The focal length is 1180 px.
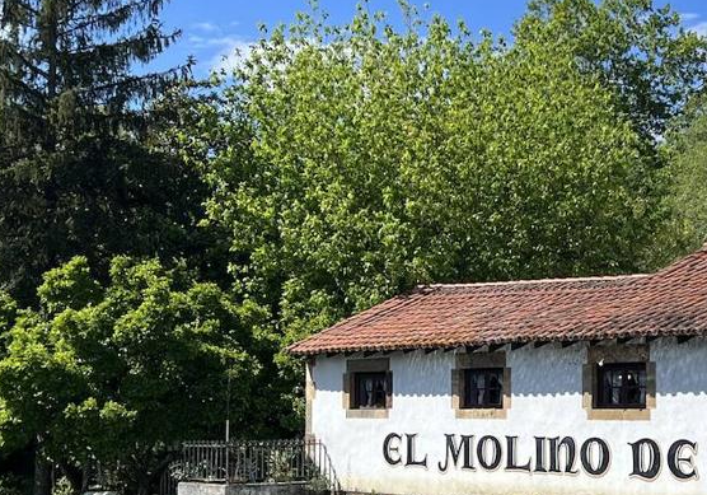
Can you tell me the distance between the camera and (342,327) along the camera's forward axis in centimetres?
2596

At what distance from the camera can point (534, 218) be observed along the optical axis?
30.5m

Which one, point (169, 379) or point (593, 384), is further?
point (169, 379)

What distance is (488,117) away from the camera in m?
31.0

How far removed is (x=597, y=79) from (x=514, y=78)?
9967 mm

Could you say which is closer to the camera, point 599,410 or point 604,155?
point 599,410

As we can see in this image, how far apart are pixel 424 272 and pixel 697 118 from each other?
77.3 ft

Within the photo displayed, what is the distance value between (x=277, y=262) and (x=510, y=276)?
590 cm

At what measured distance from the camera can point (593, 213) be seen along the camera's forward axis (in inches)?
1222

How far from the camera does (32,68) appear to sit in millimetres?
30950

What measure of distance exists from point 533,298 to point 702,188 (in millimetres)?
19915

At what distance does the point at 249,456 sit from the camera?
2473cm

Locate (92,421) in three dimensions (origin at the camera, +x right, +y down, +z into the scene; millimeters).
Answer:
(-4914, 3325, 23095)

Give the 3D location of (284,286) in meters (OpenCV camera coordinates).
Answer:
(-1.68, 0.99, 29.68)

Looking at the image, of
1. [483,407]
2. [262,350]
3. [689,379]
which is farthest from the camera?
[262,350]

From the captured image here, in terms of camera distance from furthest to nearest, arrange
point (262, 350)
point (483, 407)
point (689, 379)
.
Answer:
point (262, 350) > point (483, 407) > point (689, 379)

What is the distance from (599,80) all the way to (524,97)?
17787 millimetres

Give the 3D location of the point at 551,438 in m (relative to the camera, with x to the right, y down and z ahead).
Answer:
(3.54, 3.43, 20.87)

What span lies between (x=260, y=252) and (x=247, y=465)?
22.2 ft

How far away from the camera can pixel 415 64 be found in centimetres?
3282

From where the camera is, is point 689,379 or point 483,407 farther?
point 483,407

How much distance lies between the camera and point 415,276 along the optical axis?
28.7 meters

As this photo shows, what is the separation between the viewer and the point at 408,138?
30235 mm
